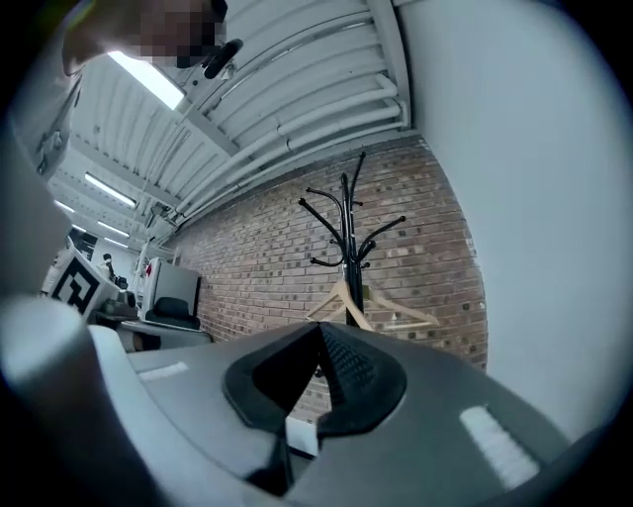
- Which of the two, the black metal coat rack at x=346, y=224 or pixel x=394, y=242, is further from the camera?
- The more distant is pixel x=394, y=242.
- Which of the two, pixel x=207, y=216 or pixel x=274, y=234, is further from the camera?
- The more distant is pixel x=207, y=216.
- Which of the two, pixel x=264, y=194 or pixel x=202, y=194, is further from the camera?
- The more distant is pixel x=202, y=194.
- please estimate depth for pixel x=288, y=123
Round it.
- 96 centimetres from the camera.
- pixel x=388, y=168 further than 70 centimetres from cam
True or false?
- True
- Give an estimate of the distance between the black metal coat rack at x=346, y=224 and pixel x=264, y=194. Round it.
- Just about 132 centimetres.
